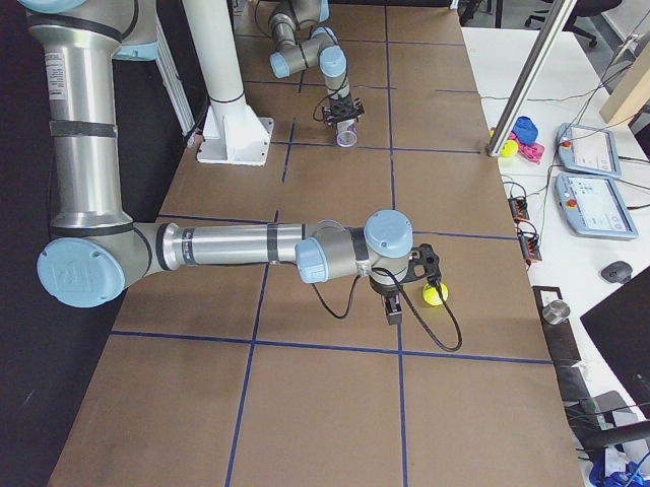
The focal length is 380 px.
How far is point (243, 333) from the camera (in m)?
1.034
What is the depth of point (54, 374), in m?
0.968
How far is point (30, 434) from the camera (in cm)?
89.7
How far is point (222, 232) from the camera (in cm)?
72.9
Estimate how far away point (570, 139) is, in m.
1.611
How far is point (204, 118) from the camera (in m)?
1.390
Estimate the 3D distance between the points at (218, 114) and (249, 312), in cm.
72.9
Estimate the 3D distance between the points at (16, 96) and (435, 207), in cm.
114.8
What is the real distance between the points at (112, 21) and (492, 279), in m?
1.095
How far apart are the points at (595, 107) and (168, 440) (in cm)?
217.9
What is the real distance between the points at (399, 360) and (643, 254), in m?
1.005
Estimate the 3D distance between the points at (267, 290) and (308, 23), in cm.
105.8
